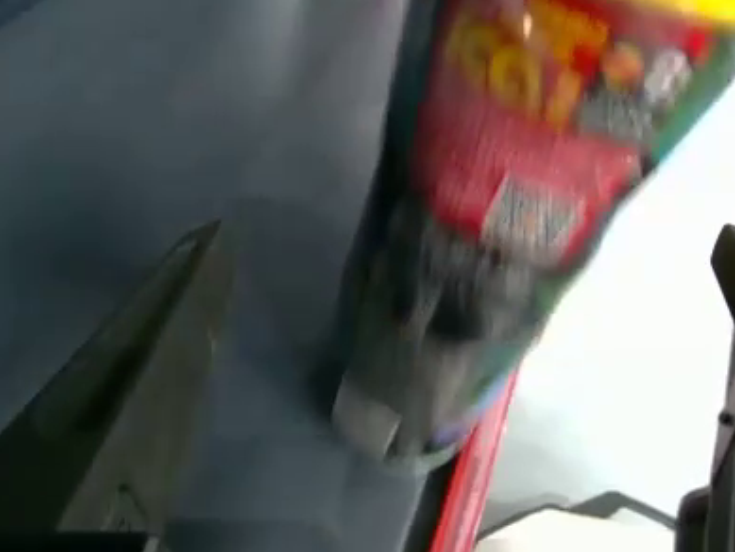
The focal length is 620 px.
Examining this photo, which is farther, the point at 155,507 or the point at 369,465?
the point at 369,465

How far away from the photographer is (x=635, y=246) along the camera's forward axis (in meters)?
1.54

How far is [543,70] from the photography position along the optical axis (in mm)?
99

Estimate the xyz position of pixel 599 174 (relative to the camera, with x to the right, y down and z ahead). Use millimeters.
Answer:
(45, -19, 114)

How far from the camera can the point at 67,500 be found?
7.3 cm

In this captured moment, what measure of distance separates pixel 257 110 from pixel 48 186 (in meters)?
0.11

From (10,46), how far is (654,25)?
350mm

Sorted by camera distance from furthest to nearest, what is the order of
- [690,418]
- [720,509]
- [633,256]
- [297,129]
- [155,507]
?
1. [633,256]
2. [690,418]
3. [720,509]
4. [297,129]
5. [155,507]

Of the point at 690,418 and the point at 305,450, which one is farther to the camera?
the point at 690,418

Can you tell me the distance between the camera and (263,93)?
341 mm

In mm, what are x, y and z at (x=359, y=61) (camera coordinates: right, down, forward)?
(-4, -126, 366)

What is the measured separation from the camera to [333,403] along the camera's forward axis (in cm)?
24.6

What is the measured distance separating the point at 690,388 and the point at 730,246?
140.6cm

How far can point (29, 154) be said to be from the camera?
29.9cm

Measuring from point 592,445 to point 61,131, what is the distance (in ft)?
4.00

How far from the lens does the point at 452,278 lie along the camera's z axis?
0.14 meters

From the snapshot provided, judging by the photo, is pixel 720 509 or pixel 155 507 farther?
pixel 720 509

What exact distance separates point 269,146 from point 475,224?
21.1cm

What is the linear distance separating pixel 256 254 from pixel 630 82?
0.21m

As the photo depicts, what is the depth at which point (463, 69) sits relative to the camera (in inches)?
4.17

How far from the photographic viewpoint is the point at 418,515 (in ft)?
0.74

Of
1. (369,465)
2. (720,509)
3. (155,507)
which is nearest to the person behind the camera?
(155,507)

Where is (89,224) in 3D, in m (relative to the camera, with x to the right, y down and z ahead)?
(-0.120, -0.022, 0.281)
